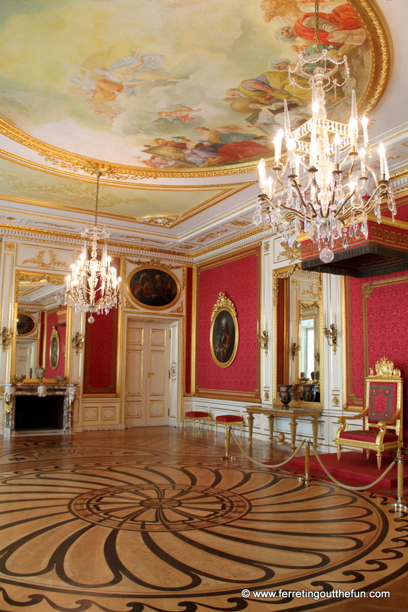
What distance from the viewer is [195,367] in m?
12.5

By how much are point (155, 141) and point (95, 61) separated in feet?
6.27

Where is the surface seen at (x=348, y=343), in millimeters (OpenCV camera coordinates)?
(2414, 626, 8133)

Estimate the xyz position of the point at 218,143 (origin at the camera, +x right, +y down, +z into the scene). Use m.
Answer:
(0.20, -2.34, 7.02)

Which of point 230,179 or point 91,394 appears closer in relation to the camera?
point 230,179

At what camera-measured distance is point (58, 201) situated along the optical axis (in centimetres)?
957

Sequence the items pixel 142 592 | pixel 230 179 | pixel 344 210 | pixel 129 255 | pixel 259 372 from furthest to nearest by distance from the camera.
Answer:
1. pixel 129 255
2. pixel 259 372
3. pixel 230 179
4. pixel 344 210
5. pixel 142 592

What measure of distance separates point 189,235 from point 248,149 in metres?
4.13

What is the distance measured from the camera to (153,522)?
14.2ft

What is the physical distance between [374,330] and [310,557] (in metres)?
4.77

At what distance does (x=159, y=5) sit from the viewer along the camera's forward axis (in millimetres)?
4301

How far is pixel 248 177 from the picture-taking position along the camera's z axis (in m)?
8.10

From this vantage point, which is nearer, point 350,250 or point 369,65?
point 369,65

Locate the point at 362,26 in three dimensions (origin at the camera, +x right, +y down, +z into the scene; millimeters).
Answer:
(1463, -2585, 4512)

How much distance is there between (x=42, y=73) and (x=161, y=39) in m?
1.47

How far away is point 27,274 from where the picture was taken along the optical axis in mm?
10688

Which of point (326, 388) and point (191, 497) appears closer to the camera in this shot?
point (191, 497)

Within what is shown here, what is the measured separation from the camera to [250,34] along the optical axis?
4.66m

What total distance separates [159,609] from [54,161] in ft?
22.0

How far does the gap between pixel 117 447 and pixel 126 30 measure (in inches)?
257

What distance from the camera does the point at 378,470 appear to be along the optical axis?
6.01 metres

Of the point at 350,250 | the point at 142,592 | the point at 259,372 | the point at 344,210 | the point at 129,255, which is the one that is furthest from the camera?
the point at 129,255

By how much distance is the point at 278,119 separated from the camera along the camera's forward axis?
628 centimetres
